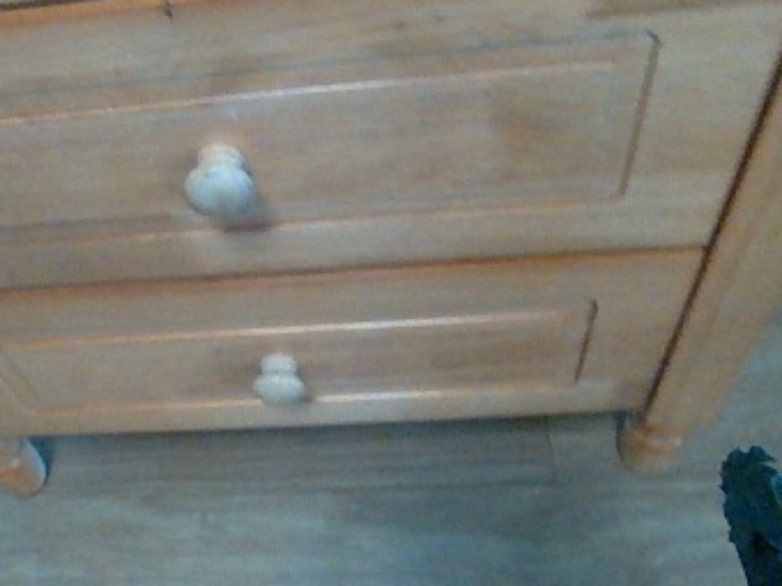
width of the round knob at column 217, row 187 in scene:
0.02 metres
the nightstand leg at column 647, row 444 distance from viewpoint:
0.53 metres
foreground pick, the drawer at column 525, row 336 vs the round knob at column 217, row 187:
the round knob
